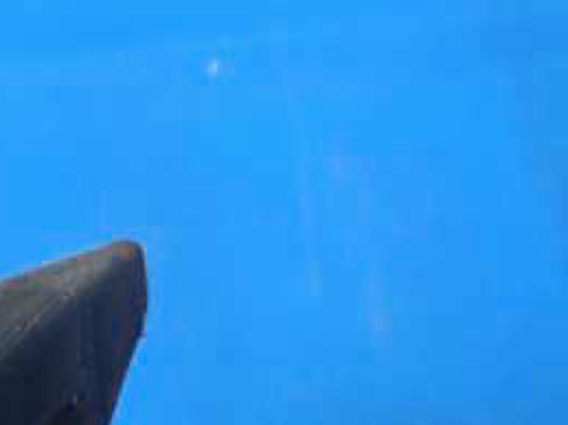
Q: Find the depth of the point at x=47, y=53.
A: 38.7cm.
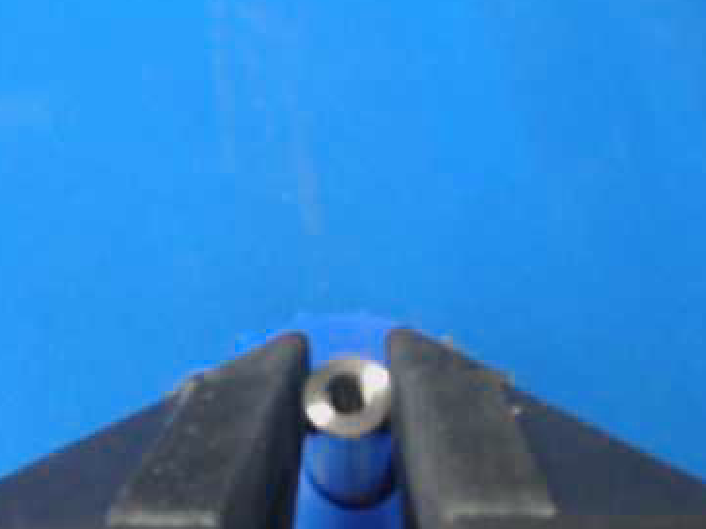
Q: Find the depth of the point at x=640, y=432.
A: 22.9cm.
